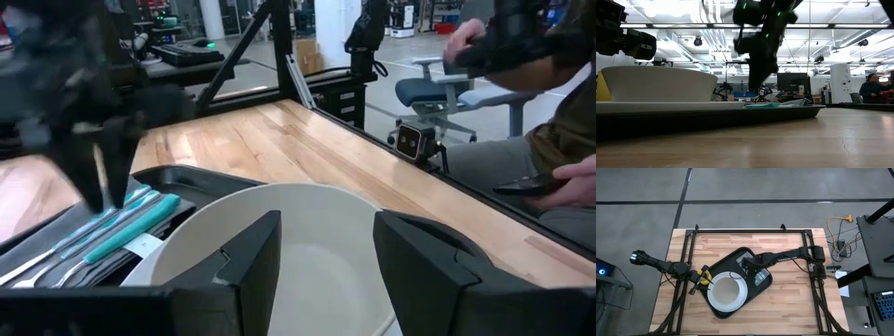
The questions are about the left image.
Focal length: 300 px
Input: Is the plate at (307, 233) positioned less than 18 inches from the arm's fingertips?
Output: Yes.
